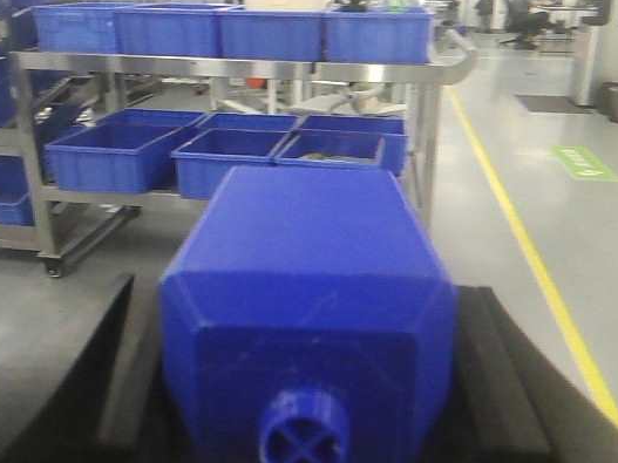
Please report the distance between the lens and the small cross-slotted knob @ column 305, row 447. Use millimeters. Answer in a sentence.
The camera sees the small cross-slotted knob @ column 305, row 447 at a depth of 78 mm.
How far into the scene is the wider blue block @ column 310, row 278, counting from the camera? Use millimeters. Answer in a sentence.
Along the camera's viewing axis, the wider blue block @ column 310, row 278 is 82 mm out.
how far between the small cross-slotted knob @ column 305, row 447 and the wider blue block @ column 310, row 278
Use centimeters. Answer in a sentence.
The distance separating the small cross-slotted knob @ column 305, row 447 and the wider blue block @ column 310, row 278 is roughly 2.2 cm.
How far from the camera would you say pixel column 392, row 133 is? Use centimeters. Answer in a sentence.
In this image, the depth of pixel column 392, row 133 is roughly 228.3 cm.
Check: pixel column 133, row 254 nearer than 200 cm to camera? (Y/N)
N
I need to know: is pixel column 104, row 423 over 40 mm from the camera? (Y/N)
Y
